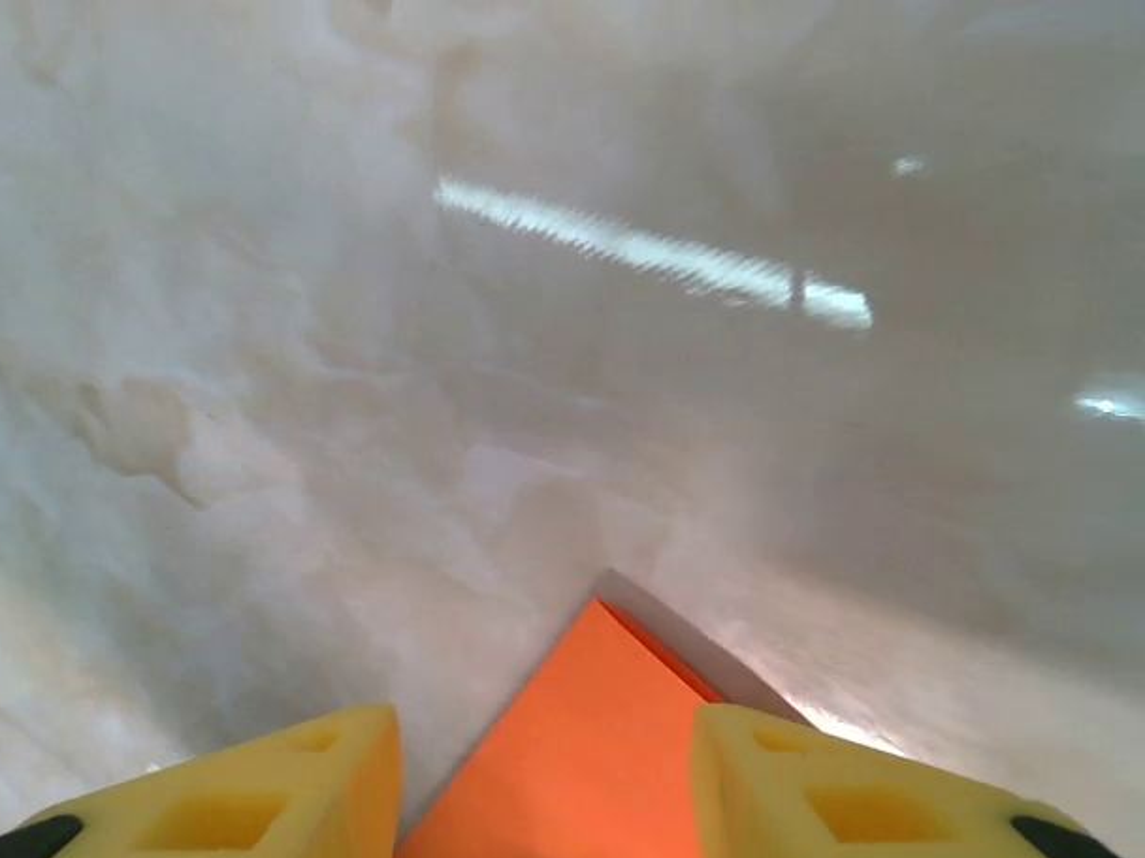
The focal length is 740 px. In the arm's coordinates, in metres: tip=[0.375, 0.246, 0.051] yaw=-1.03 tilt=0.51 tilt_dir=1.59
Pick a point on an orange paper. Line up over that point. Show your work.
Orange paper: pixel (569, 808)
Where the gripper would land: (639, 627)
Error right in the image ≈ -0.014 m
Error up in the image ≈ -0.041 m
Image right, in the arm's axes = (cos(yaw), sin(yaw)) = (cos(-1.03), sin(-1.03)) = (0.515, -0.857)
Image up, in the arm's axes = (-sin(yaw), cos(yaw)) = (0.857, 0.515)
Move = error right × image right + error up × image up = -0.014 × (0.515, -0.857) + (-0.041) × (0.857, 0.515) = (-0.042, -0.009) m
Goal = tip + move = (0.375, 0.246) + (-0.042, -0.009) = (0.333, 0.237) m
Distance to move = √((-0.042)² + (-0.009)²) = 0.043 m
Lined up before moving (within 0.02 m)? 0.043 ≥ 0.02, so no
